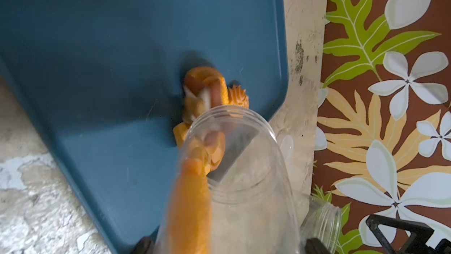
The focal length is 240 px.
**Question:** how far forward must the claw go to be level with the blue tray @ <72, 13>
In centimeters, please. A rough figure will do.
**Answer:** Roughly 8cm.

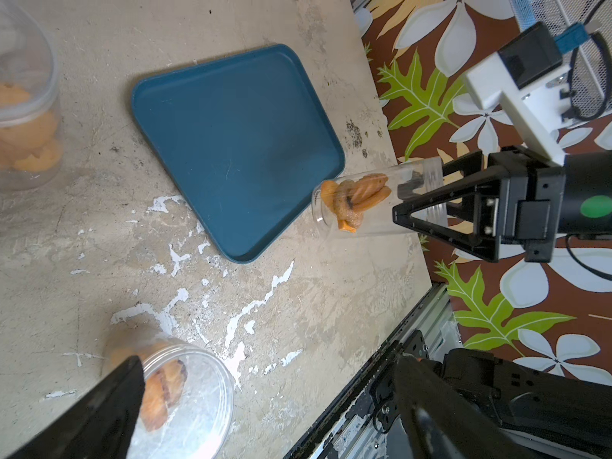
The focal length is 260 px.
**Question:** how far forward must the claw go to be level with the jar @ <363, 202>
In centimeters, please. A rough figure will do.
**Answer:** Roughly 18cm.

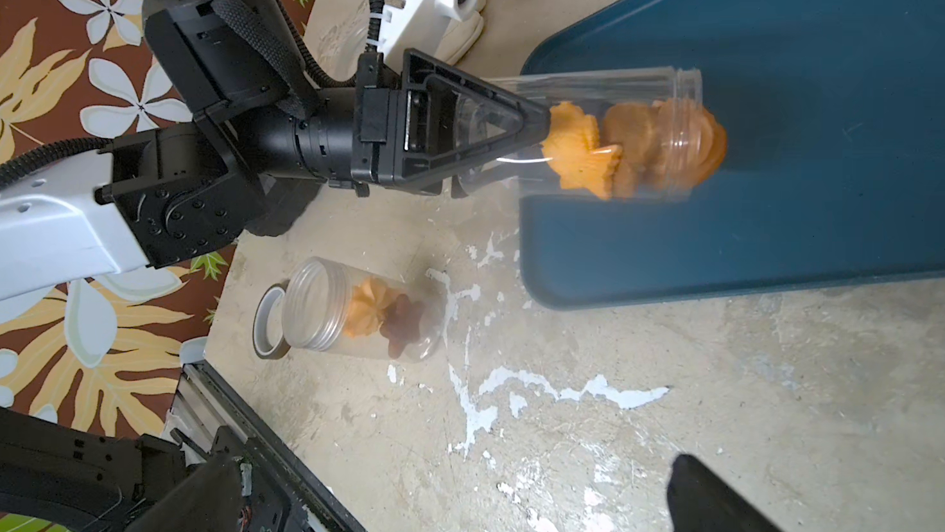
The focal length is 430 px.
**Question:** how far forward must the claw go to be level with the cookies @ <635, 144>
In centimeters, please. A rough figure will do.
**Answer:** Roughly 14cm.

